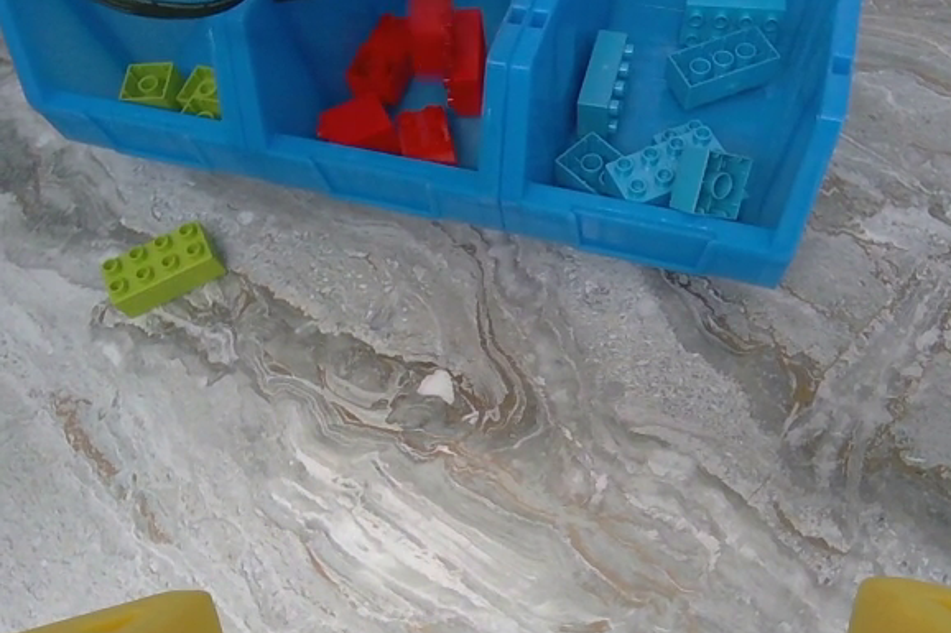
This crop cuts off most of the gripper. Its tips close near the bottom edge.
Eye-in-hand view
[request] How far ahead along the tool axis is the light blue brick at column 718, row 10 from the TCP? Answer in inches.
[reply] Close to 15.9 in.
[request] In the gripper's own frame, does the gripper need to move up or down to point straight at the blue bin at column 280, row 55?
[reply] In the gripper's own frame, pointing straight at the blue bin at column 280, row 55 requires the gripper to move up.
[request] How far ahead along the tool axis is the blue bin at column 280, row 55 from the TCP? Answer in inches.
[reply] Close to 13.0 in.
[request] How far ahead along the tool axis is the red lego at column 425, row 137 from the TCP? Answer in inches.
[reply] Close to 14.0 in.
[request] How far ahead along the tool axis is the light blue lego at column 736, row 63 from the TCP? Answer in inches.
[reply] Close to 15.2 in.
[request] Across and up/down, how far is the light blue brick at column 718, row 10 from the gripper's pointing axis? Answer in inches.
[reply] It's 4.9 in right and 4.3 in up.
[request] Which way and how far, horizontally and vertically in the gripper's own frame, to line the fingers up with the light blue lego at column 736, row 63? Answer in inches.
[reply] The gripper should go 5.3 in right and 3.0 in up.
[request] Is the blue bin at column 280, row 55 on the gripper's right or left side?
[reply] Left.
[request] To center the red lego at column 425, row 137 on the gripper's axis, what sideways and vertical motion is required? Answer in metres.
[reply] To center the red lego at column 425, row 137 on the tool axis, the gripper moves 0.064 m left and 0.034 m up.
